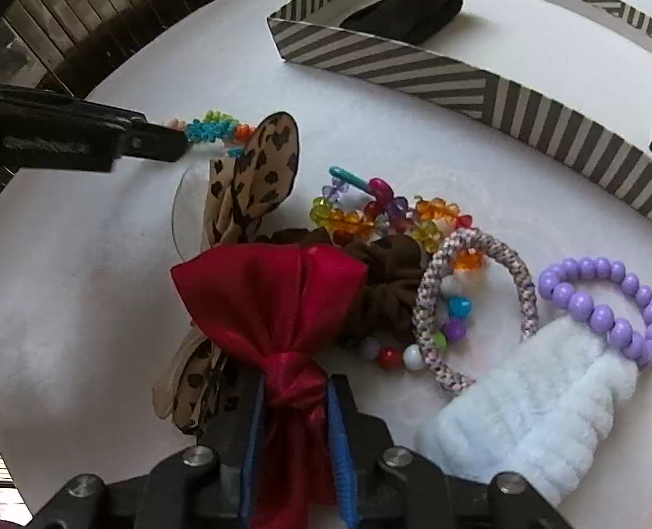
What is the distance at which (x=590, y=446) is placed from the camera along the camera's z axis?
0.083 metres

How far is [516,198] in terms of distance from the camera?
161mm

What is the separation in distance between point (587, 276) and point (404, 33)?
0.171 m

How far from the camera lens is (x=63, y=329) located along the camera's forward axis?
6.88 inches

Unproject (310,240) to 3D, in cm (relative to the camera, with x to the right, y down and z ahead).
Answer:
(-0.6, -0.9, 14.2)

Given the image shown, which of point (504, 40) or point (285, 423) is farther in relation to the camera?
point (504, 40)

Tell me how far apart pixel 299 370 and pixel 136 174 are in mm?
178

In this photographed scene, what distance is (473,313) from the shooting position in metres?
0.142

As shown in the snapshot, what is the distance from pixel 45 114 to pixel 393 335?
0.483 feet

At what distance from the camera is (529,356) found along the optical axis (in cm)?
10.4

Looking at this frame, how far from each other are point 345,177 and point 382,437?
10.8 centimetres

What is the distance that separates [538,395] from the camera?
9.5 centimetres

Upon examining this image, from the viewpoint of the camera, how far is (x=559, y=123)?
5.74 inches

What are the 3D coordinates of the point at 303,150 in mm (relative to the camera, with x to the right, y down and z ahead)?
(-12, -61, 195)

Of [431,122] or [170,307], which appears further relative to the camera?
[431,122]

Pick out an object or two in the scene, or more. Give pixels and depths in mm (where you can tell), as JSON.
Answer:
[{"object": "braided hair tie", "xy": [480, 299]}, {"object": "leopard-print bow", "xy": [253, 182], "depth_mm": 136}, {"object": "white fluffy band", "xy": [535, 409]}, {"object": "brown scrunchie", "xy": [385, 277], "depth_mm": 139}, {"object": "purple bead bracelet", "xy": [608, 308]}, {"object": "red satin bow", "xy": [274, 292], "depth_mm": 121}]

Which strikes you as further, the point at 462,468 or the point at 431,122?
the point at 431,122

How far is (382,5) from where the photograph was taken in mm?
198
